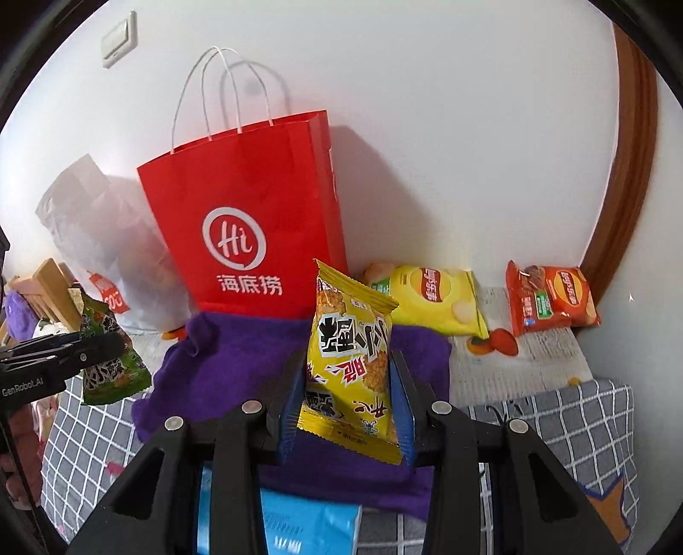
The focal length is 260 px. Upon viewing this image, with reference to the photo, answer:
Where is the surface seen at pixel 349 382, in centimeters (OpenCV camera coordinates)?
(0.1, 3.7, 10.2)

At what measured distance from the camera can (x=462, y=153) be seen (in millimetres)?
281

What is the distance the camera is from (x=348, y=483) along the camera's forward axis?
0.20 m

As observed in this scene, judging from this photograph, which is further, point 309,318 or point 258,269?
point 309,318

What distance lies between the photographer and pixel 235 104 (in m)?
0.25

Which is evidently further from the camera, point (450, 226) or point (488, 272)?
point (488, 272)

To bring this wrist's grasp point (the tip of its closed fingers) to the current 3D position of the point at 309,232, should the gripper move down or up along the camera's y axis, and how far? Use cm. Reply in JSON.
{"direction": "up", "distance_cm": 9.3}

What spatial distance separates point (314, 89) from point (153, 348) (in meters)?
0.45

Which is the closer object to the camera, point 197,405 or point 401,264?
point 197,405

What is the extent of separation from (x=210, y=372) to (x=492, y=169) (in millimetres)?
469

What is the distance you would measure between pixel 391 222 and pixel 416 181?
0.230 ft

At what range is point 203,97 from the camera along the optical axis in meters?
0.24

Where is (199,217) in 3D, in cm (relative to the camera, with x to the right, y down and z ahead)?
(-16.6, -8.2, 25.7)

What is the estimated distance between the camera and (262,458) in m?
0.06

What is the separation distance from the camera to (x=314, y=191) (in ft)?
0.72

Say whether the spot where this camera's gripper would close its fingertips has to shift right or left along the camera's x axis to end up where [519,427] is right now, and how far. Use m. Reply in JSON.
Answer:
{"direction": "right", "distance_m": 0.052}

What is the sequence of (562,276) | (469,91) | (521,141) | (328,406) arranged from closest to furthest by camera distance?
(328,406) → (469,91) → (521,141) → (562,276)

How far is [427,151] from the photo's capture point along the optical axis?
28.7cm

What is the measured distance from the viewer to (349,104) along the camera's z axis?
0.26m

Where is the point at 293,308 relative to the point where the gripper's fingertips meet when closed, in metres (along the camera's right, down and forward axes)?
(-0.069, -0.014, 0.199)

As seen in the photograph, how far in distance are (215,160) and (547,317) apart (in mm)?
468

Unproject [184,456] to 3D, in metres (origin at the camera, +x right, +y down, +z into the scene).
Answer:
(-0.046, 0.046, 0.052)

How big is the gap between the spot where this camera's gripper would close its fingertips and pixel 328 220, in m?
0.17

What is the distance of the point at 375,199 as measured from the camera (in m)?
0.34

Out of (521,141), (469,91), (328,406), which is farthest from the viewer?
(521,141)

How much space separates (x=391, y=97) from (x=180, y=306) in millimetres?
425

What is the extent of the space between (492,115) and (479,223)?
0.527ft
